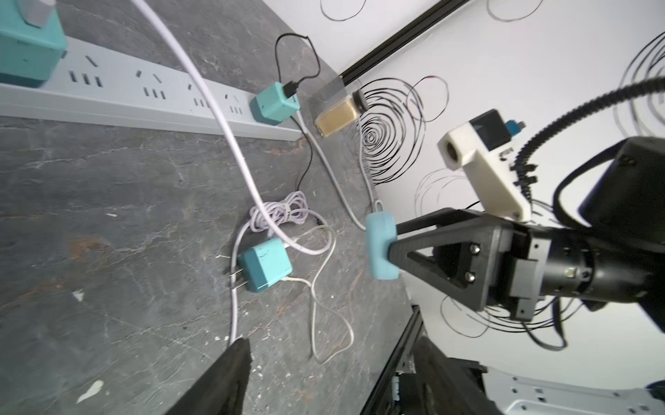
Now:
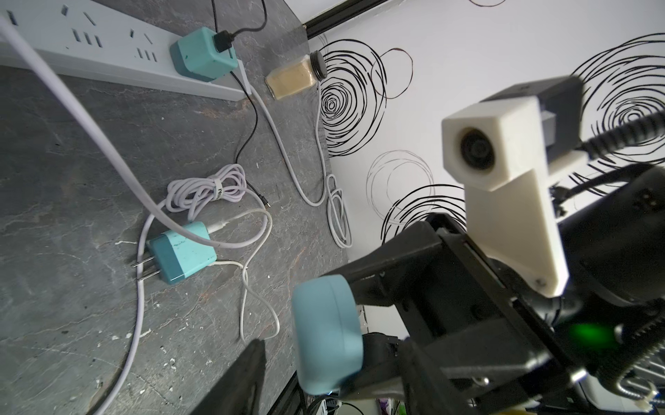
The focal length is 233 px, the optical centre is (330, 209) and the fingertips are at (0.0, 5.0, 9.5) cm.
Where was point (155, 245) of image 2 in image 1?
[246, 256]
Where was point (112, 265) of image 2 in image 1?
[214, 275]
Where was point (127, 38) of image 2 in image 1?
[224, 99]
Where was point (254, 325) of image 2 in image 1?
[324, 344]
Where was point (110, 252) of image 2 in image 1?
[213, 264]
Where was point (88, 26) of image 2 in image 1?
[202, 95]
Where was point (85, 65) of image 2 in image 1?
[200, 121]
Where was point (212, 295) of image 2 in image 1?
[287, 309]
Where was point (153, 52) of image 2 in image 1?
[239, 107]
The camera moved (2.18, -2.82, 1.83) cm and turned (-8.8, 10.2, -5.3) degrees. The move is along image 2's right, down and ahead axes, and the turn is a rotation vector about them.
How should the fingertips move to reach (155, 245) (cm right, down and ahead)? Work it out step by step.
Same point in image 1: (246, 256)
Lens distortion: small
With the camera's turn undone = (246, 256) rotated by (8.8, -10.2, 5.3) degrees = (195, 212)
Disparity in x = 195 - 155 = 40 px
Pixels from centre = 195 - 330 = -135 px
Depth = (focal length · move right - pixels from centre · move ahead) / disparity = (233 · 2.18 - (-135) · 1.83) / 40 = (507.94 - (-247.05)) / 40 = 754.99 / 40 = 18.9 cm
Right of the camera ≈ -14.2 cm
Down from the camera ≈ 2.7 cm
Offset = (right, down, depth) - fingertips = (-14.2, 2.7, 18.9) - (0.0, 5.0, 9.5) = (-14.2, -2.3, 9.4) cm
Between the fingers? no
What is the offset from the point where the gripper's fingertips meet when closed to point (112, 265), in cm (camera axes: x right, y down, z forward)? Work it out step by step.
Same point in image 1: (214, 275)
Lens distortion: small
With the camera's turn undone = (214, 275) rotated by (8.8, -10.2, 5.3) degrees = (156, 229)
Disparity in x = 156 - 112 = 44 px
Pixels from centre = 156 - 330 = -174 px
Depth = (focal length · move right - pixels from centre · move ahead) / disparity = (233 · 2.18 - (-174) · 1.83) / 44 = (507.94 - (-318.42)) / 44 = 826.36 / 44 = 18.8 cm
Right of the camera ≈ -17.7 cm
Down from the camera ≈ 4.2 cm
Offset = (right, down, depth) - fingertips = (-17.7, 4.2, 18.8) - (0.0, 5.0, 9.5) = (-17.7, -0.8, 9.3) cm
Between the fingers? no
